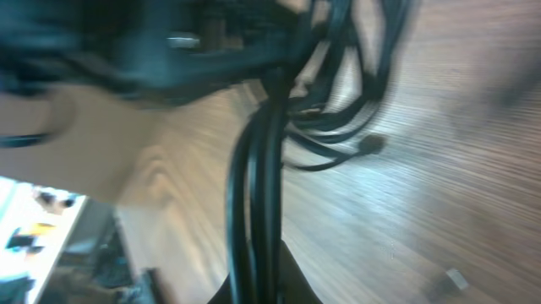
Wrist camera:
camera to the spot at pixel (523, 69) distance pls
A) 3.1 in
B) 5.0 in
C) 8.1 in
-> C
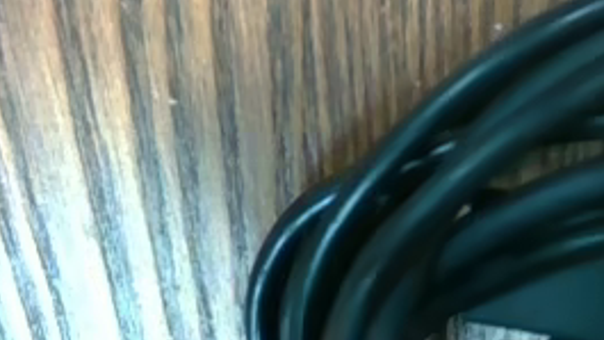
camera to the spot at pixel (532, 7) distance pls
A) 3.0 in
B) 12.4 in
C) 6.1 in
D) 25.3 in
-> A
